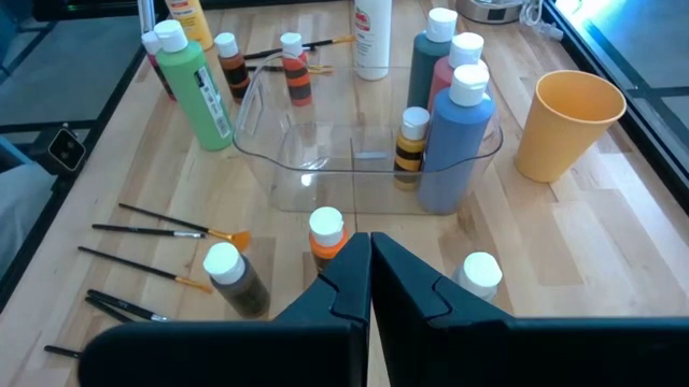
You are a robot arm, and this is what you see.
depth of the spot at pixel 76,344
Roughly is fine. ~327 mm
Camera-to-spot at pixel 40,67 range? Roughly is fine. ~2185 mm
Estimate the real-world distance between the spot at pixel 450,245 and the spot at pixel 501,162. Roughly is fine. ~140 mm
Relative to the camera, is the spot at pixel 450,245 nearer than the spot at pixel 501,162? yes
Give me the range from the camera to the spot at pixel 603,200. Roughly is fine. ~390 mm
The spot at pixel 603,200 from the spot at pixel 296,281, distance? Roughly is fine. ~353 mm
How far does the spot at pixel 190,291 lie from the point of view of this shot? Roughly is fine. ~353 mm
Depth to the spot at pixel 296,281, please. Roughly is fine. ~355 mm
